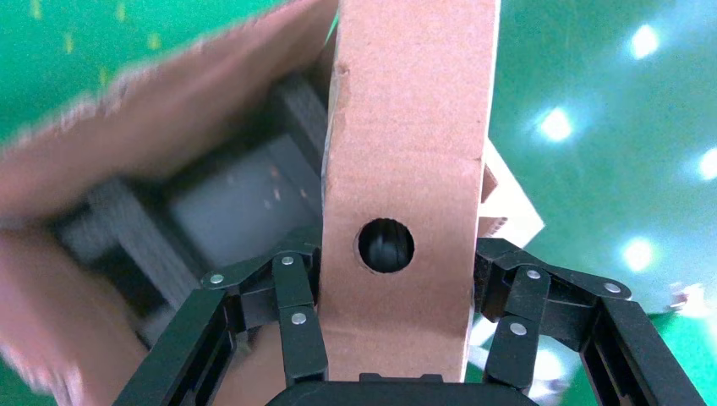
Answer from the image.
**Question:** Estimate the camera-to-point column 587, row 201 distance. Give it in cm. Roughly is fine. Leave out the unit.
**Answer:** 68

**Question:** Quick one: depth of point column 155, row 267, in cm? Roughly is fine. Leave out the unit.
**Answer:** 42

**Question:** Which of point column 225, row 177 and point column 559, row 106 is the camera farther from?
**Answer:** point column 559, row 106

